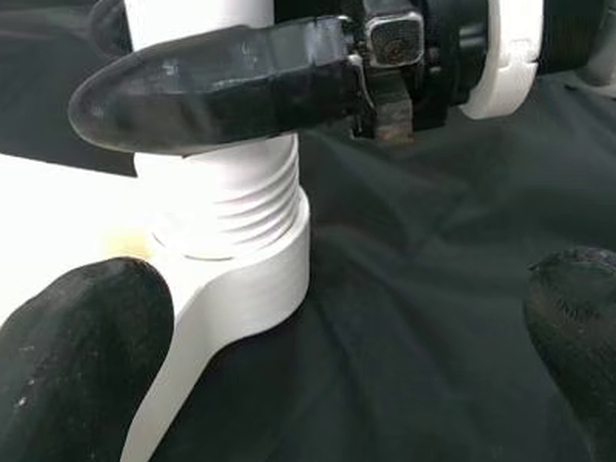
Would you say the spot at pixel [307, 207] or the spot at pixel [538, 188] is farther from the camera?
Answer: I think the spot at pixel [538, 188].
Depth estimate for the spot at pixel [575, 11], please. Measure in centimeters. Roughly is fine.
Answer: That's 15 centimeters.
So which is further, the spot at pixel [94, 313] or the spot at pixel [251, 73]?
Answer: The more distant is the spot at pixel [251, 73].
